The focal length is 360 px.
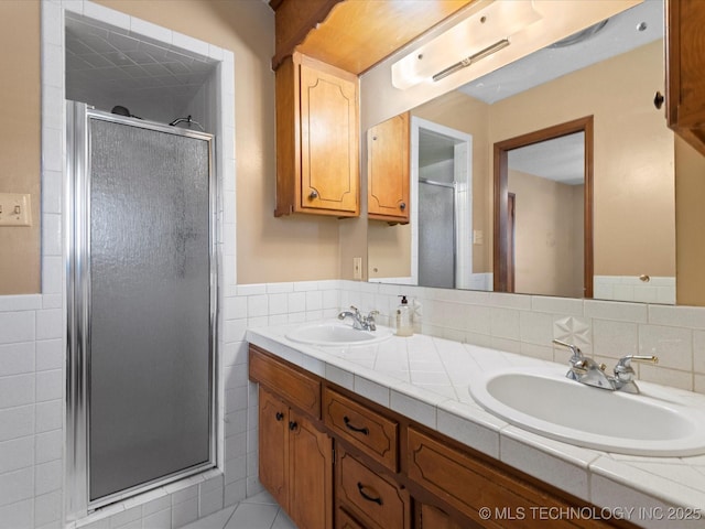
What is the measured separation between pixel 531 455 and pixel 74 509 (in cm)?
174

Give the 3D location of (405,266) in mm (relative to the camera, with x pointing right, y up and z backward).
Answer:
(257, -8, -1725)

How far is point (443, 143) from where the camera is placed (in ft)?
5.09

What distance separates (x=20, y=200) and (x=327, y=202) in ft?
3.96

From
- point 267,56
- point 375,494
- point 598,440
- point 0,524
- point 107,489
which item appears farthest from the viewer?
point 267,56

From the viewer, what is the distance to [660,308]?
3.11ft

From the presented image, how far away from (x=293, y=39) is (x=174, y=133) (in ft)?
2.33

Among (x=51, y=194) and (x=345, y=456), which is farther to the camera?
(x=51, y=194)

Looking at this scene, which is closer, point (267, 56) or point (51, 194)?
point (51, 194)

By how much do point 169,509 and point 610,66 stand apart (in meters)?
2.35

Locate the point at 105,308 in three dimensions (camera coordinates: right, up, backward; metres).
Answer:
(-1.02, -0.18, -1.48)

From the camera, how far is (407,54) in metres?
1.69

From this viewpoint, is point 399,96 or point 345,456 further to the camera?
point 399,96

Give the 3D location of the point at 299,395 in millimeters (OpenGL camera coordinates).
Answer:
(-200, -488, -1339)

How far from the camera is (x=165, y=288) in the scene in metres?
1.62

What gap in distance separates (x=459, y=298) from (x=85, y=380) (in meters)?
1.54

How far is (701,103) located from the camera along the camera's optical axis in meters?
0.57

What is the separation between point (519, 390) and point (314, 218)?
137cm

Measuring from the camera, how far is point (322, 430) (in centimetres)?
123

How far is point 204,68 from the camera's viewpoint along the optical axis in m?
1.80

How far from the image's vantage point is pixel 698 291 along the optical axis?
2.96 feet

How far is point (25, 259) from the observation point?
132 cm

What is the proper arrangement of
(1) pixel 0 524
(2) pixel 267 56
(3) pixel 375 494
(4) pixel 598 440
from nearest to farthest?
(4) pixel 598 440 → (3) pixel 375 494 → (1) pixel 0 524 → (2) pixel 267 56
